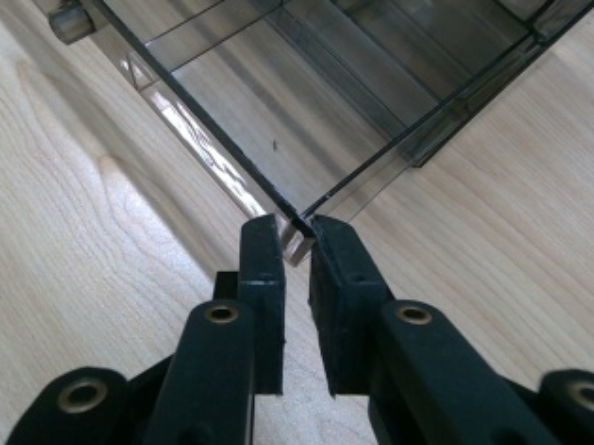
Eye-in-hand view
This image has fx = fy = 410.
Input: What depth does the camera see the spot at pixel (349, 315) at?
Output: approx. 7.4 centimetres
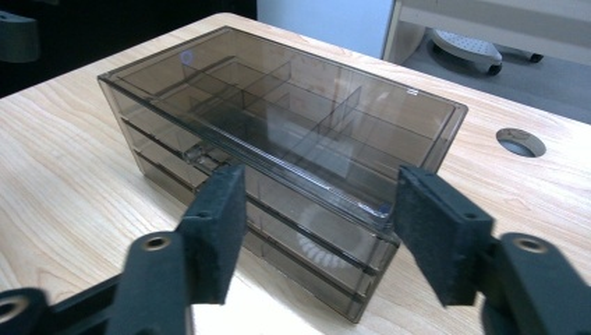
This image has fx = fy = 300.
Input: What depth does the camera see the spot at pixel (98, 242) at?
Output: approx. 24.3 centimetres
